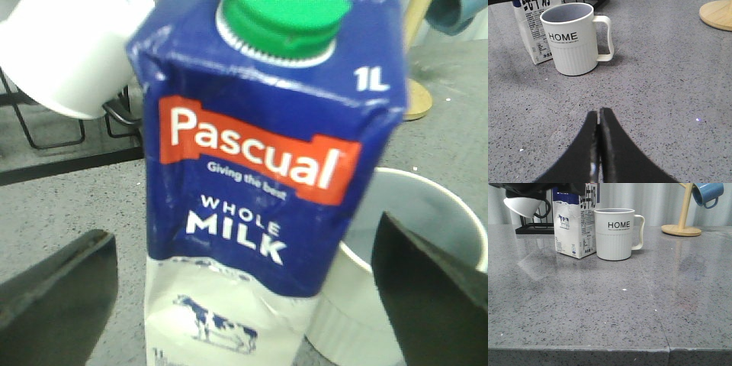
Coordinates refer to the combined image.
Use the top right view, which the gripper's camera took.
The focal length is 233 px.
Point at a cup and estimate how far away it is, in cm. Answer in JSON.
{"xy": [572, 39], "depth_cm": 33.6}
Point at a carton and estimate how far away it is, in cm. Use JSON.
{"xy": [533, 11], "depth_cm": 37.3}
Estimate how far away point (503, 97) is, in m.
0.356
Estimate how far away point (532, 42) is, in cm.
39.5
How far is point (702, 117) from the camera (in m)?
0.276
